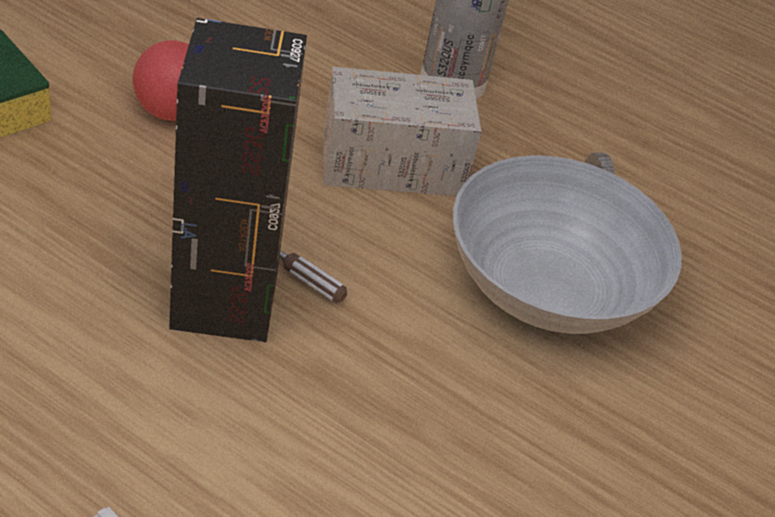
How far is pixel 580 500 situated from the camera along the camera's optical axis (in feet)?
2.573

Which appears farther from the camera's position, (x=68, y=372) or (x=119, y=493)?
(x=68, y=372)

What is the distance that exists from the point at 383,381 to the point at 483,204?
18.1 cm

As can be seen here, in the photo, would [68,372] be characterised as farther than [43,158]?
No

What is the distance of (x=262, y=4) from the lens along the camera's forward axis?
1.142m

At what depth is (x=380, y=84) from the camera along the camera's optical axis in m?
0.958

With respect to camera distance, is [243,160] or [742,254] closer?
[243,160]

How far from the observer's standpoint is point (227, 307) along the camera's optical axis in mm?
814

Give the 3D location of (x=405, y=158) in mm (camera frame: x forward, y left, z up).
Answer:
(952, -15, 81)

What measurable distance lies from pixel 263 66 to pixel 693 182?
49.1cm

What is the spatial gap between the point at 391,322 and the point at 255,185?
187mm

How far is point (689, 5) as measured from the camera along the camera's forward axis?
1.266m

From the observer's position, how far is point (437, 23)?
1.040m

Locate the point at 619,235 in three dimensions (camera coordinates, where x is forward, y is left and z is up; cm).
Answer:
(94.1, -18.7, 1.9)

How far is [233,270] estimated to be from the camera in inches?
31.03

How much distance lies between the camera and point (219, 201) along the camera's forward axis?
745mm

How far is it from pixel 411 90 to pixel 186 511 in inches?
15.70
